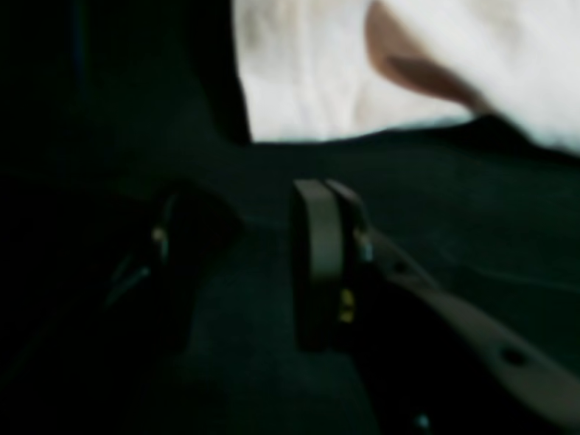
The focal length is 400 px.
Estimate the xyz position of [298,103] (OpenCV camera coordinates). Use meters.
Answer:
(0.003, -0.041, 0.146)

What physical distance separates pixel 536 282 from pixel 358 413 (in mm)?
78

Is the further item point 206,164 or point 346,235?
point 206,164

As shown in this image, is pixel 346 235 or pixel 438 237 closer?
pixel 346 235

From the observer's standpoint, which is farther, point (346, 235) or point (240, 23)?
point (240, 23)

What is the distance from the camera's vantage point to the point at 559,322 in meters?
0.15

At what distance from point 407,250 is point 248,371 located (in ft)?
0.23

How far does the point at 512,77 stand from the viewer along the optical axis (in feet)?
0.45

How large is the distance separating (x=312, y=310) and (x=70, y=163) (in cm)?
11.1

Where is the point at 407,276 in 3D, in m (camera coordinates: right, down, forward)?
(0.023, 0.012, 0.083)

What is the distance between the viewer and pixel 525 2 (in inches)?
5.93

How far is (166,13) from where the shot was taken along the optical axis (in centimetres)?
15.5

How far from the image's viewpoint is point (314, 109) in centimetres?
14.7

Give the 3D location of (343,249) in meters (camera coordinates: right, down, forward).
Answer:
(0.012, 0.007, 0.091)

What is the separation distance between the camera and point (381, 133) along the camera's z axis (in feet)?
0.50

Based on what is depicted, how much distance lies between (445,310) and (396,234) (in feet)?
0.26

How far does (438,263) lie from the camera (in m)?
0.15

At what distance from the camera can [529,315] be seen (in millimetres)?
147

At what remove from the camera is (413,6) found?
0.14 m

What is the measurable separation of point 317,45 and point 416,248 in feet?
0.26

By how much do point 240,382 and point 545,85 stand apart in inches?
5.67
